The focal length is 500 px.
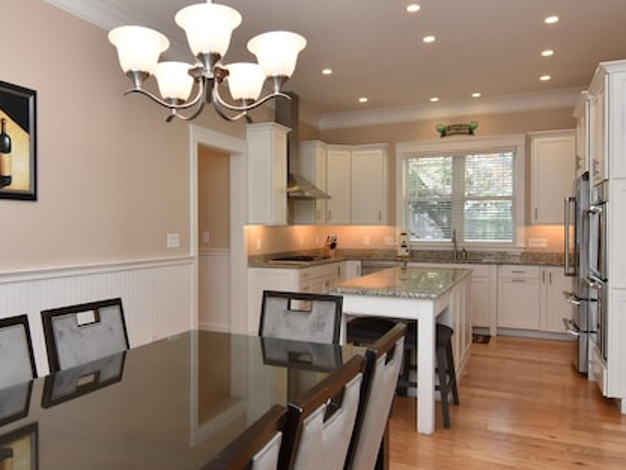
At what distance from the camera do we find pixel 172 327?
4238mm

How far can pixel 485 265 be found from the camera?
6532 mm

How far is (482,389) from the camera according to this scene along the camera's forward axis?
432 cm

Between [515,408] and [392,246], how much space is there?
12.1ft

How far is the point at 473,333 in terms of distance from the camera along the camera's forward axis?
6.64 m

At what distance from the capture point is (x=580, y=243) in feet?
15.4

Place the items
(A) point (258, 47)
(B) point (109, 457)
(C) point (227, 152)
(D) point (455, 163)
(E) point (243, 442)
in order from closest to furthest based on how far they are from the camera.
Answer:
1. (E) point (243, 442)
2. (B) point (109, 457)
3. (A) point (258, 47)
4. (C) point (227, 152)
5. (D) point (455, 163)

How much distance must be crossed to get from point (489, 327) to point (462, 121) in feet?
8.90

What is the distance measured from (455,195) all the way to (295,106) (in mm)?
2490

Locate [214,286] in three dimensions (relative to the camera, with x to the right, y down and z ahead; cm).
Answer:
(-114, 60, 567)

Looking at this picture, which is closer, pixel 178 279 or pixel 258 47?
pixel 258 47

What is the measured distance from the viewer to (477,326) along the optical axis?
21.7 ft

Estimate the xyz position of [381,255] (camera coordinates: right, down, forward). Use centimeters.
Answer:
(93, 29, 726)

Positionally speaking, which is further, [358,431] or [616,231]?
[616,231]

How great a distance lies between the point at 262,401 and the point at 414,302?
1.95 meters

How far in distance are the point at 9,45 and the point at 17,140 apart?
1.86 ft

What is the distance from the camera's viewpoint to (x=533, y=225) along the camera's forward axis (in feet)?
21.9

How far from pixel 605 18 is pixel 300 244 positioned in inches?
162

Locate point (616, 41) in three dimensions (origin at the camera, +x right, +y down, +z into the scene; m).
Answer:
(2.64, -1.71, 4.82)

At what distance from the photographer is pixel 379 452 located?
2215 millimetres

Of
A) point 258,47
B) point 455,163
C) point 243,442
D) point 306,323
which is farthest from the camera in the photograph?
point 455,163

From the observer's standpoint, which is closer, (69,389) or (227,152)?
(69,389)

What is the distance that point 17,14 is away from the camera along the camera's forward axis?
2.83 m
